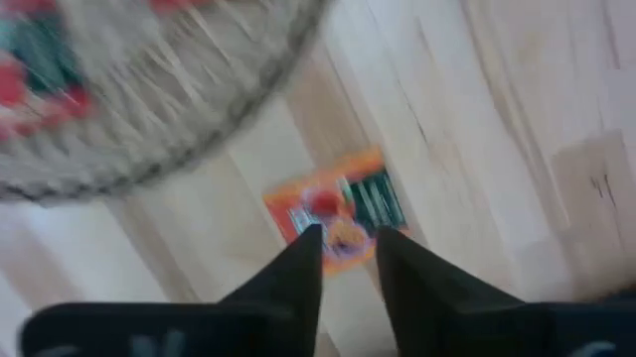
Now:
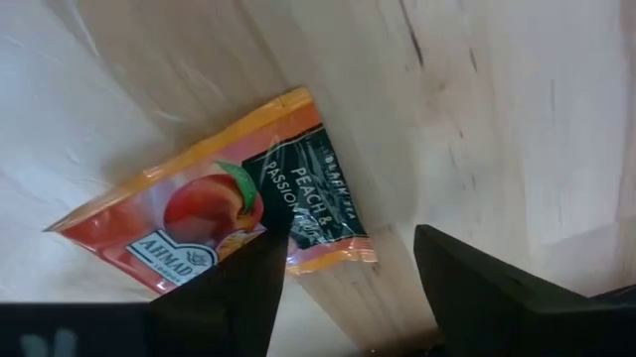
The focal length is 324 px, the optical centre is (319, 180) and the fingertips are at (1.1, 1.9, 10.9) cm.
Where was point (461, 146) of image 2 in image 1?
[449, 180]
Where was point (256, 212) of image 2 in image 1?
[351, 209]
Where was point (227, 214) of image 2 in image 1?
[336, 205]
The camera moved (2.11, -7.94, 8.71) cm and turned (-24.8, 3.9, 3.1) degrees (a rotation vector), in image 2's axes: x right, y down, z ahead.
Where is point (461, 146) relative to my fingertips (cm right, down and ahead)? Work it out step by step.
Match in image 1: (449, 180)
Lens distortion: small
Without the rotation = (449, 180) rotated by (24.8, -3.9, -3.1) degrees = (432, 25)
Disparity in y = 25 - 146 = -121 px
Pixels from centre = 25 - 180 = -155 px
Depth = (focal length * move down - pixels from centre * move ahead) / disparity = (324 * (-7.94) - (-155) * 8.71) / (-121) = (-2572.56 - (-1350.05)) / (-121) = -1222.51 / (-121) = 10.1 cm
Right of the camera = (x - centre x) * depth / focal length = (461 - 319) * 10.1 / 324 = 4.4 cm
Down from the camera = (y - centre y) * depth / focal length = (146 - 180) * 10.1 / 324 = -1.1 cm
From the fingertips = (right, down, depth) - fingertips = (4.4, -1.1, 10.1) - (1.1, 1.9, 10.9) = (3.3, -3.0, -0.8) cm
Between the fingers? no
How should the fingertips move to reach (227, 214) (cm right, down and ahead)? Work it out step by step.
Match in image 1: (336, 205)
Lens distortion: small
Without the rotation = (336, 205) rotated by (24.8, -3.9, -3.1) degrees = (311, 59)
Disparity in y = 59 - 214 = -155 px
Pixels from centre = 59 - 180 = -121 px
Depth = (focal length * move down - pixels from centre * move ahead) / disparity = (324 * (-7.94) - (-121) * 8.71) / (-155) = (-2572.56 - (-1053.91)) / (-155) = -1518.65 / (-155) = 9.8 cm
Right of the camera = (x - centre x) * depth / focal length = (227 - 319) * 9.8 / 324 = -2.8 cm
Down from the camera = (y - centre y) * depth / focal length = (214 - 180) * 9.8 / 324 = 1.0 cm
From the fingertips = (right, down, depth) - fingertips = (-2.8, 1.0, 9.8) - (1.1, 1.9, 10.9) = (-3.9, -0.9, -1.1) cm
Between the fingers? maybe
